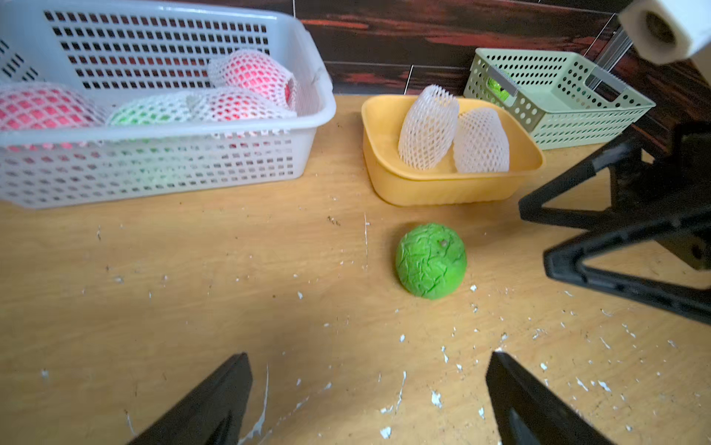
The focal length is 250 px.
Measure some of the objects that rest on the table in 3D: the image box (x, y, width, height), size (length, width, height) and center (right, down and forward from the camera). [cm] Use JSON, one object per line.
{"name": "green ball", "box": [396, 224, 71, 76], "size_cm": [5.9, 5.5, 5.9], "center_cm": [7.0, 4.4, 24.8]}

